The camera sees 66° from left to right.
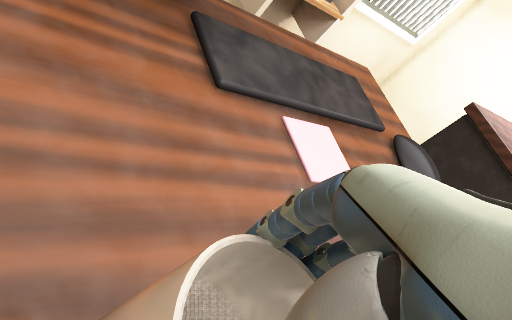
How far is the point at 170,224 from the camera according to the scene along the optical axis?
31.1cm

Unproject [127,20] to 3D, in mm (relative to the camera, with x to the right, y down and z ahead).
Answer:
(-139, -151, 428)

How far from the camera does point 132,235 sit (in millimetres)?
285

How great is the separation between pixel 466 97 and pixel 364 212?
2.968 m

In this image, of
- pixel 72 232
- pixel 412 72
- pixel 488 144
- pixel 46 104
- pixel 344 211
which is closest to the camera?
pixel 344 211

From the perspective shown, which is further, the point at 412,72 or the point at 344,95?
the point at 412,72

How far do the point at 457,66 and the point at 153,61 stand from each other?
2817 mm

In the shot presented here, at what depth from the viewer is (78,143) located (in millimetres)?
300

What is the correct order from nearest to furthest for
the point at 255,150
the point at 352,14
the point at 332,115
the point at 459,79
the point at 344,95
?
the point at 255,150, the point at 332,115, the point at 344,95, the point at 352,14, the point at 459,79

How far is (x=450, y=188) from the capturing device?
89 mm

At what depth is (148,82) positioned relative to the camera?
0.391 m

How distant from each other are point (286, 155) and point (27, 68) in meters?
0.279

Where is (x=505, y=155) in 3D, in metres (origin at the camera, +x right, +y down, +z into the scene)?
(0.806, -0.015, 1.276)

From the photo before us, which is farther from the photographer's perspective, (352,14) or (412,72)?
(412,72)

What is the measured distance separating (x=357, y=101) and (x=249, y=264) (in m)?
0.563

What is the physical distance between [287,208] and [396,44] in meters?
2.932

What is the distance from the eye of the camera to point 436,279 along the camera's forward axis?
0.062 meters

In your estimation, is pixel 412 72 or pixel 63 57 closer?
pixel 63 57

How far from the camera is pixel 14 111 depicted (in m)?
0.282

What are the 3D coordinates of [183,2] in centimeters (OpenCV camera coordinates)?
(-9.7, -21.1, 52.9)

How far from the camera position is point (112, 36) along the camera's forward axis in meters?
0.397

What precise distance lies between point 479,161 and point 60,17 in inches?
53.75

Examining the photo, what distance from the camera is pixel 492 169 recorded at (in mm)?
1314
